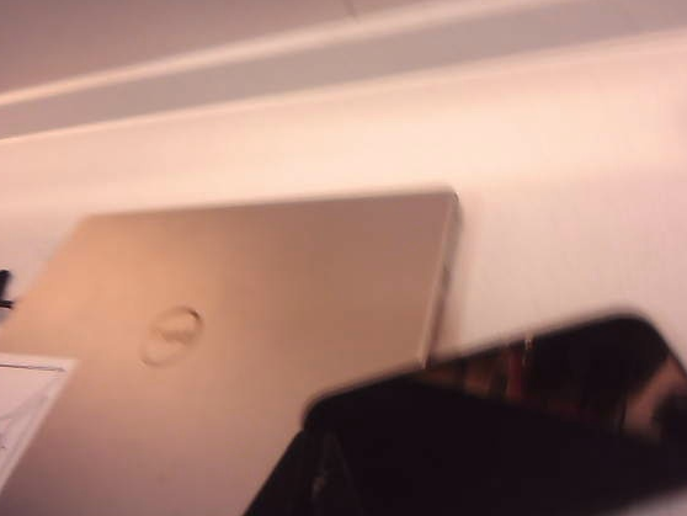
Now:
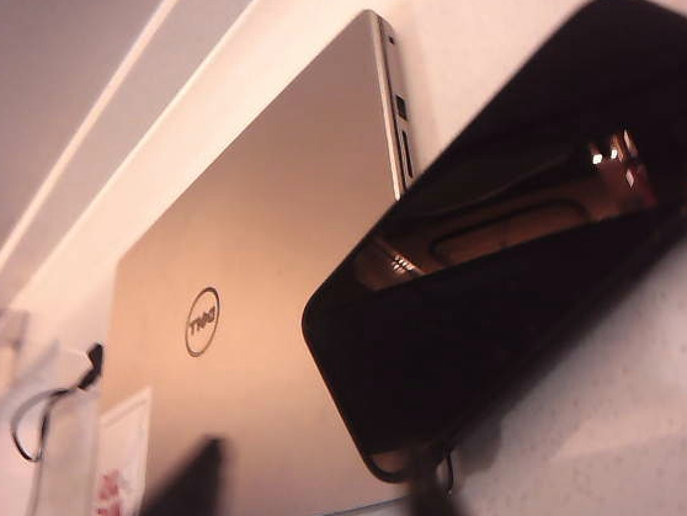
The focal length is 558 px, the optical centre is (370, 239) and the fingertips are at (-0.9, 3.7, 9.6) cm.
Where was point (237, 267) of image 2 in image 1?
[236, 312]
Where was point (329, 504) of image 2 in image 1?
out of view
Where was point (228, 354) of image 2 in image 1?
[190, 384]
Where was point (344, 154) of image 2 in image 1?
[385, 286]
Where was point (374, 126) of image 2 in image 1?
[423, 284]
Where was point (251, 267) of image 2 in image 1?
[251, 322]
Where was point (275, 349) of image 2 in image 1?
[247, 409]
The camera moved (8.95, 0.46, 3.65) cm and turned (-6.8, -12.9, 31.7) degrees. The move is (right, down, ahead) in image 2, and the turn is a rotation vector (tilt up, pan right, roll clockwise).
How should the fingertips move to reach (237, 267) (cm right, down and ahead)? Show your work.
Match in image 1: (236, 312)
Lens distortion: small
Corrected for the turn = (236, 312) rotated by (6.8, 12.9, -31.7) degrees = (397, 272)
Disparity in x = 397 - 237 = 160 px
Pixels from centre = 397 - 370 = 27 px
Depth = (focal length * move right - pixels from centre * move ahead) / disparity = (558 * 8.95 - 27 * 3.65) / 160 = (4994.1 - 98.55) / 160 = 4895.55 / 160 = 30.6 cm
Right of the camera = (x - centre x) * depth / focal length = (237 - 370) * 30.6 / 558 = -7.3 cm
Down from the camera = (y - centre y) * depth / focal length = (267 - 239) * 30.6 / 558 = 1.5 cm
Offset = (right, down, depth) - fingertips = (-7.3, 1.5, 30.6) - (-0.9, 3.7, 9.6) = (-6.4, -2.2, 21.0) cm
Between the fingers? no
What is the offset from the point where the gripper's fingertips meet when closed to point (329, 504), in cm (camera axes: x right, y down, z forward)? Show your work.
Match in image 1: out of view, so can't triangulate
Depth by eye ≈ 20.6 cm
Right of the camera = (x - centre x) * depth / focal length = (329 - 370) * 20.6 / 558 = -1.5 cm
Down from the camera = (y - centre y) * depth / focal length = (504 - 239) * 20.6 / 558 = 9.8 cm
Offset = (right, down, depth) - fingertips = (-1.5, 9.8, 20.6) - (-0.9, 3.7, 9.6) = (-0.6, 6.1, 11.0) cm
Between the fingers? no
